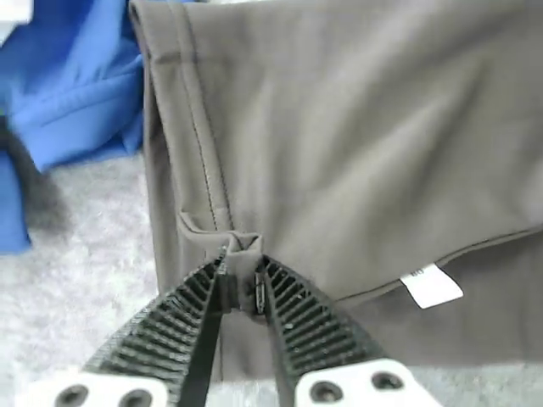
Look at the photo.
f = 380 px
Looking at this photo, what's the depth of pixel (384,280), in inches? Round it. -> Roughly 6 inches
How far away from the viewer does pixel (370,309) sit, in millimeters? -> Roughly 168 millimeters
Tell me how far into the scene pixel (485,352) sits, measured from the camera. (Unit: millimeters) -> Roughly 176 millimeters
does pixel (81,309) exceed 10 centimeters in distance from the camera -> Yes
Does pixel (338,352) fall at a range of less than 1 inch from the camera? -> No
